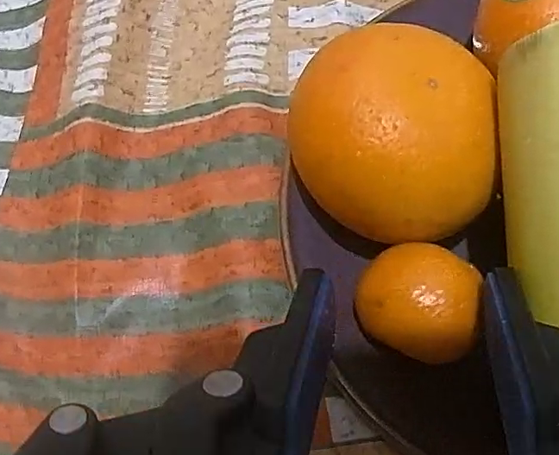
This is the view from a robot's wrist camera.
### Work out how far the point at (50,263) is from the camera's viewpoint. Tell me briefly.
From the viewpoint of this photo, the point at (50,263) is 16.6 centimetres away.

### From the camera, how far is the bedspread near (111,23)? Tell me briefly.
Measured from the camera, the bedspread near (111,23) is 19.1 centimetres away.

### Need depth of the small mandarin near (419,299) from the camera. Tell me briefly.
Relative to the camera, the small mandarin near (419,299) sits at a depth of 11.2 centimetres.

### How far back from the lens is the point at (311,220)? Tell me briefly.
The estimated depth of the point at (311,220) from the camera is 15.3 centimetres.

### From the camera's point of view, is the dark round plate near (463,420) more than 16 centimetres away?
No

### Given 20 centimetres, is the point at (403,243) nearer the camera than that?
Yes

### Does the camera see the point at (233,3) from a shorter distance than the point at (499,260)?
No

